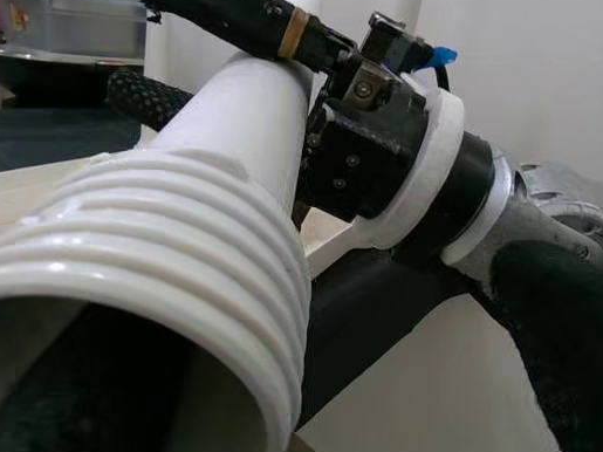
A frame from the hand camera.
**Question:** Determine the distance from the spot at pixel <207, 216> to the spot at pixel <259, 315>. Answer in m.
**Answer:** 0.019 metres

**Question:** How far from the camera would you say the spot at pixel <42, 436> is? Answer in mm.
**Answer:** 61 millimetres

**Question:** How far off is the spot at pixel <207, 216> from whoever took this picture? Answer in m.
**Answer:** 0.080 metres

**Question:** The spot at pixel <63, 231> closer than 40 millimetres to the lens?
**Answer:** Nope

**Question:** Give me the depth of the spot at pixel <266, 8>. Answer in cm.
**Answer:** 15.5 centimetres

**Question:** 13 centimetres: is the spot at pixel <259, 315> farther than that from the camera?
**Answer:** Nope

